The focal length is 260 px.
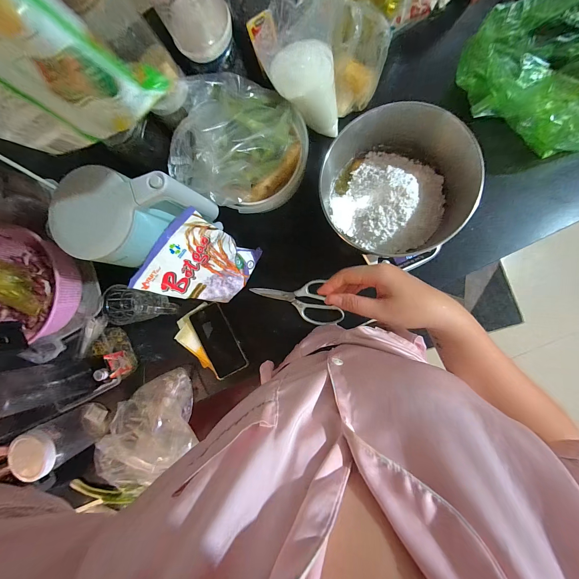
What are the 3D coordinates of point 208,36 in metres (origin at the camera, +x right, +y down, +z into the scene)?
(-0.122, -0.380, 0.393)

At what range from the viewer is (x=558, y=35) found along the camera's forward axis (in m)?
0.45

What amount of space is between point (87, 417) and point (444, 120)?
929mm

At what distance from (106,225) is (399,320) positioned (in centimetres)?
39.1

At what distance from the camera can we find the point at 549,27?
452mm

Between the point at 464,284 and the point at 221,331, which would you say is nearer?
the point at 221,331

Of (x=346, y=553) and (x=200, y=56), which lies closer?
(x=346, y=553)

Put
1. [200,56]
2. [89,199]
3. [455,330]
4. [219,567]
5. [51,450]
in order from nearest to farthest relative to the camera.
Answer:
1. [219,567]
2. [455,330]
3. [89,199]
4. [200,56]
5. [51,450]

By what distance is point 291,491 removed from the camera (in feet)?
0.60

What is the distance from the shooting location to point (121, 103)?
207 mm

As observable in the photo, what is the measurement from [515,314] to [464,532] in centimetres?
138.9

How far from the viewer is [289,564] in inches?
5.33

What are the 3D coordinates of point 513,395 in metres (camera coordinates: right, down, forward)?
(0.235, 0.111, 0.275)

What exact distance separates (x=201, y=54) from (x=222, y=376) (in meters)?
0.59

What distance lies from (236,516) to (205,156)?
45.6 centimetres

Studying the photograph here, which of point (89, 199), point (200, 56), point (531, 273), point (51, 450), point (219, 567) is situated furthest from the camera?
point (531, 273)

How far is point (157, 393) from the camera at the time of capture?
565mm

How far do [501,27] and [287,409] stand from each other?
26.08 inches

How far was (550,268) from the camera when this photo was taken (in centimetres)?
117.7

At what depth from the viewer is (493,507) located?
148 mm

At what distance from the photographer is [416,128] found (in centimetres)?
40.7

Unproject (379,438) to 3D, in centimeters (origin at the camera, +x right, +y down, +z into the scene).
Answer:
(6.8, 11.3, 19.8)

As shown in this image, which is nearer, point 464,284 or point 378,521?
point 378,521
